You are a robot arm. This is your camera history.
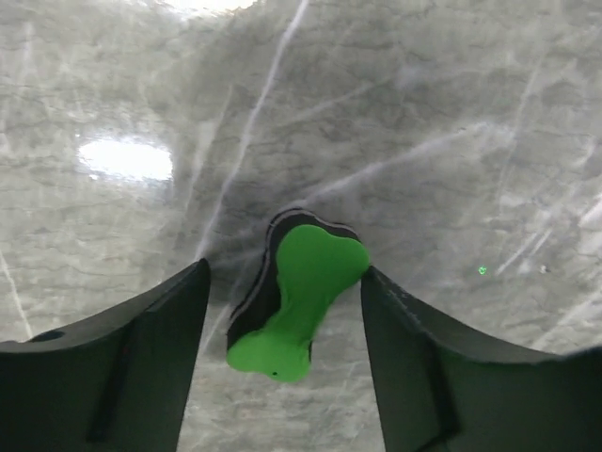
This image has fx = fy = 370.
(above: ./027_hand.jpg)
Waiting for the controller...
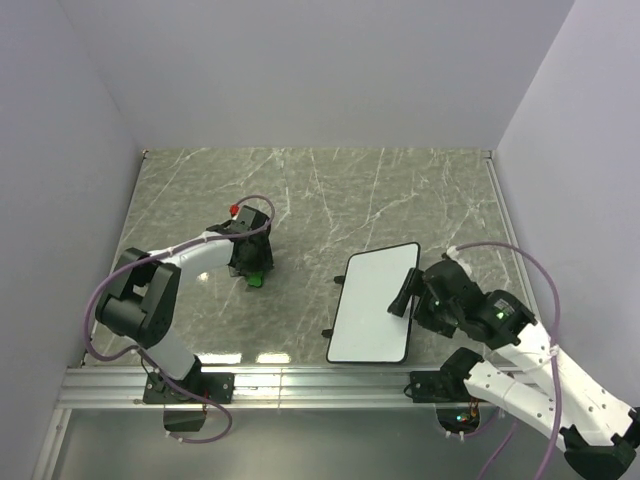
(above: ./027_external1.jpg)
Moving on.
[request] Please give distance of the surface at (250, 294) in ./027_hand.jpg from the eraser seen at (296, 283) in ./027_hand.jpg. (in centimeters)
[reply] It comes to 3.0 cm.
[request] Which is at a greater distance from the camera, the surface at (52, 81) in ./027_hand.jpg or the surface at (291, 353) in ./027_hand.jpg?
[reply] That would be the surface at (291, 353) in ./027_hand.jpg.
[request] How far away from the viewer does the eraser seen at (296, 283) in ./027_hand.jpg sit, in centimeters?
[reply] 13.5 cm or so.
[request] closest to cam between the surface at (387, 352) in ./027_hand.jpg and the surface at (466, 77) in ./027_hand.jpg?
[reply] That would be the surface at (387, 352) in ./027_hand.jpg.
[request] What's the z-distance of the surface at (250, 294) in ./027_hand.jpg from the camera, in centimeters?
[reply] It's about 15.6 cm away.
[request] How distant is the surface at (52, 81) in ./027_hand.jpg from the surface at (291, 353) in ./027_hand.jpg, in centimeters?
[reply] About 12.9 cm.
